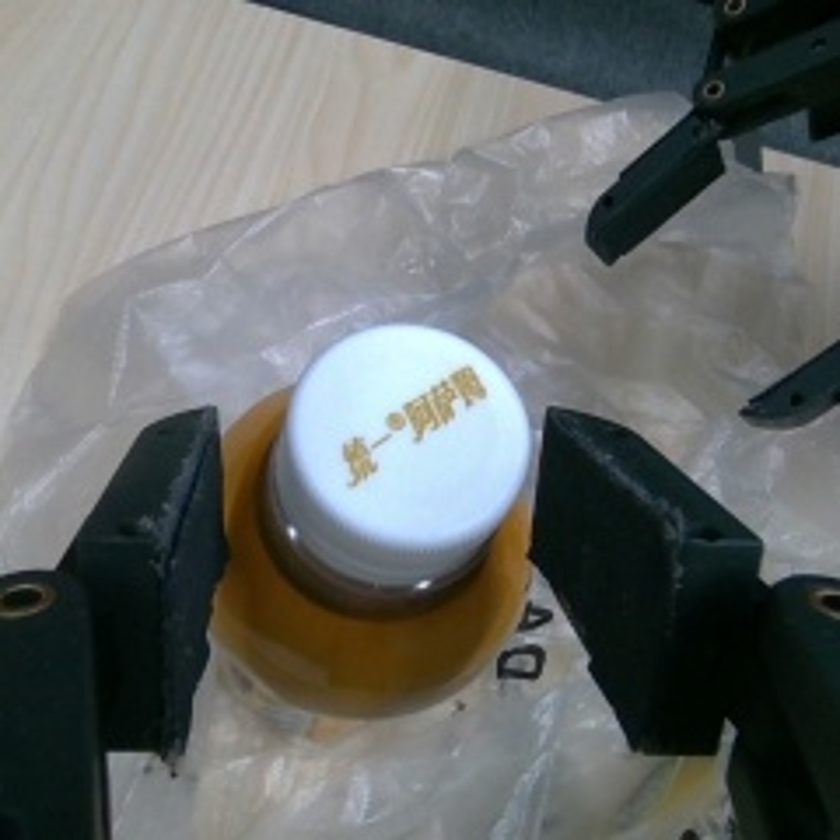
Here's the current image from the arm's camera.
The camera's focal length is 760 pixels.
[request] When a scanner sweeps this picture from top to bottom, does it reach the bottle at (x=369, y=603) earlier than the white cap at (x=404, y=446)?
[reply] No.
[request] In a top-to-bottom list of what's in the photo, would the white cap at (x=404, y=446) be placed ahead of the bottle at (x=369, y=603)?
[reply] Yes.
